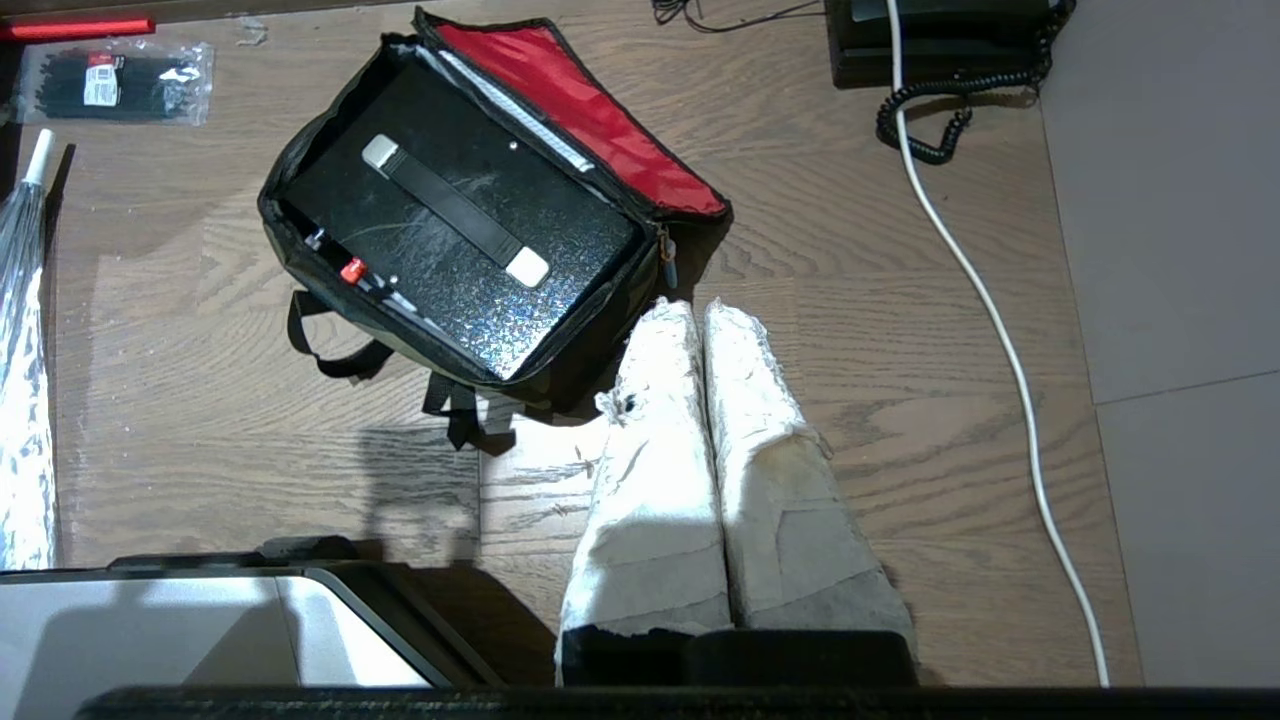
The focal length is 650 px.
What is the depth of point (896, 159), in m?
0.689
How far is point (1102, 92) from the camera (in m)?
0.586
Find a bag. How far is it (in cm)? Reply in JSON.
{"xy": [561, 376], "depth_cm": 54.7}
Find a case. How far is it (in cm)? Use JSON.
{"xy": [561, 230], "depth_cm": 53.4}
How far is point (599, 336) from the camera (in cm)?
55.9
